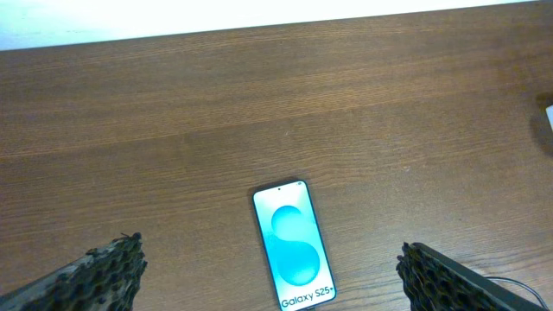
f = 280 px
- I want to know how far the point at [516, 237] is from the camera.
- 16 inches
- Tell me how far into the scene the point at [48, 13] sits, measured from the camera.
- 13 inches
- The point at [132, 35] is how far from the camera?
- 15 inches
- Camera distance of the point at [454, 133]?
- 17 inches
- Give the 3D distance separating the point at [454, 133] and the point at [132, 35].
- 20 inches
